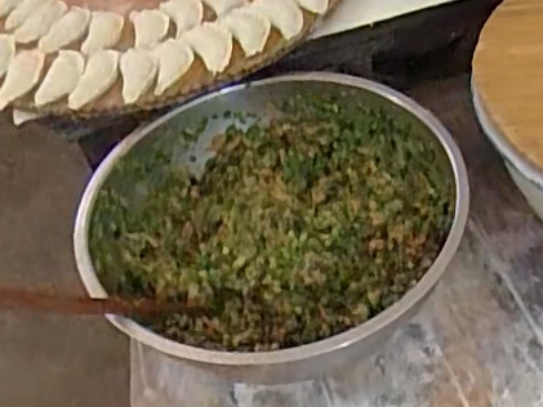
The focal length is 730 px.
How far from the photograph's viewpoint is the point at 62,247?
184.2cm

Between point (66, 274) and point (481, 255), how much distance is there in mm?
1355

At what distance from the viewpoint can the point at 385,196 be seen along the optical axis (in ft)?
2.084

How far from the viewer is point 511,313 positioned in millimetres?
585

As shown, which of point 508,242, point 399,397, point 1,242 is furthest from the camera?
point 1,242

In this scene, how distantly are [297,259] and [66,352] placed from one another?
108.0cm

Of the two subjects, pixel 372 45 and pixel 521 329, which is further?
pixel 372 45

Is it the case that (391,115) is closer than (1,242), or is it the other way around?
(391,115)

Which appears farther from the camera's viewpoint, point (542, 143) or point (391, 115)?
point (391, 115)

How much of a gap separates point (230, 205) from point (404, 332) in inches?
7.58

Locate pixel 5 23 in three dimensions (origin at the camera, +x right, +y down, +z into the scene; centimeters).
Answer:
(-26.2, -18.0, 79.7)

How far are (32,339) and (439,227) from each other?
49.25 inches

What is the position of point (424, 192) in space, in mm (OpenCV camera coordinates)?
(134, -10, 628)

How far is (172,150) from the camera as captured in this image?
0.719 metres

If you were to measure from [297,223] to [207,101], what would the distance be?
15.5cm

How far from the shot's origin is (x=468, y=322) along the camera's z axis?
0.586 metres

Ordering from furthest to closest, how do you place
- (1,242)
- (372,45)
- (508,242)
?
(1,242), (372,45), (508,242)

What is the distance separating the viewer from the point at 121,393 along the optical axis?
1495 millimetres

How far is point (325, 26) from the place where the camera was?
72.9 cm

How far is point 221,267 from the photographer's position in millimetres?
637

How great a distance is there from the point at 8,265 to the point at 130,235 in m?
1.281

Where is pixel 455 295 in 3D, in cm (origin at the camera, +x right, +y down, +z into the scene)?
(15.6, 7.8, 60.6)

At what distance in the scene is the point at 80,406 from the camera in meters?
1.523
